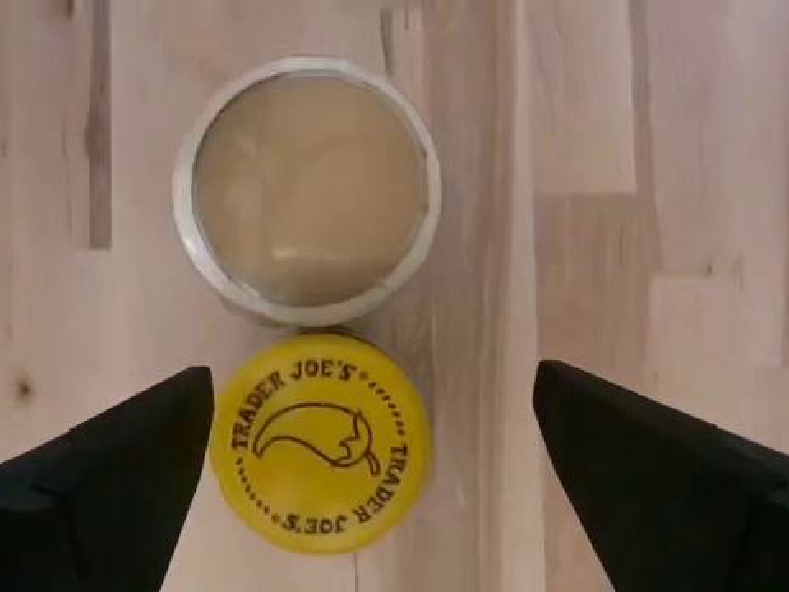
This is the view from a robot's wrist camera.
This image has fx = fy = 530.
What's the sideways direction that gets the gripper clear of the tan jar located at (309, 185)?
right

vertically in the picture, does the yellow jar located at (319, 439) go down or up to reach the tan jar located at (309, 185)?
up

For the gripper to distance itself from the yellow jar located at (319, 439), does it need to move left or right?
right

